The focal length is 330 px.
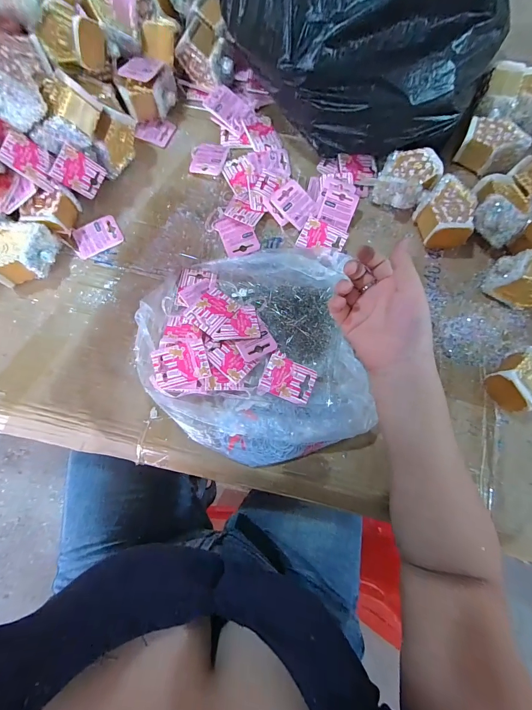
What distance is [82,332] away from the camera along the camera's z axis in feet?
1.364

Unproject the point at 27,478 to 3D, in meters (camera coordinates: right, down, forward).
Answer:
(-0.777, 0.403, 1.053)

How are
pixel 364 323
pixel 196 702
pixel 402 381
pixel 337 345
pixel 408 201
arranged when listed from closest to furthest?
pixel 196 702 → pixel 402 381 → pixel 364 323 → pixel 337 345 → pixel 408 201

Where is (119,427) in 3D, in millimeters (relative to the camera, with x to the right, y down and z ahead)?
(-177, 87, 392)

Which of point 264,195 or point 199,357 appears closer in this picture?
point 199,357

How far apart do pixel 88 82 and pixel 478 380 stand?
25.59 inches

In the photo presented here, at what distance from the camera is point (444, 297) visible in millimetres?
433

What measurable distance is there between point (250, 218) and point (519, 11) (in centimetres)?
71.8

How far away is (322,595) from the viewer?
0.440 meters

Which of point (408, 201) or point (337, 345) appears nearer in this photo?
point (337, 345)

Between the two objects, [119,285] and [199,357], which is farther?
[119,285]

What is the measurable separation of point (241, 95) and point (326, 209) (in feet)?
0.779

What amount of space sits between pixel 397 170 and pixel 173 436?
44.7cm

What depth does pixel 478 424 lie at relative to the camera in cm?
39.5

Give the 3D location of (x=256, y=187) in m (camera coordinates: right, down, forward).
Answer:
(-0.014, -0.236, 0.458)

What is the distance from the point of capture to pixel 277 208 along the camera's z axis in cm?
45.0

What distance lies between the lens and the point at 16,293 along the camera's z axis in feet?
1.391

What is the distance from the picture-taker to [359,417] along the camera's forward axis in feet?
1.208

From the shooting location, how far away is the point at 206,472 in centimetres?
39.8

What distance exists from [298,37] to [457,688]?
23.94 inches

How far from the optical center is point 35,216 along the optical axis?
0.408 metres

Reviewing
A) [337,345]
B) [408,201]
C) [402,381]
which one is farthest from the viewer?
[408,201]

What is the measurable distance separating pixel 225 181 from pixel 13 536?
121.4cm
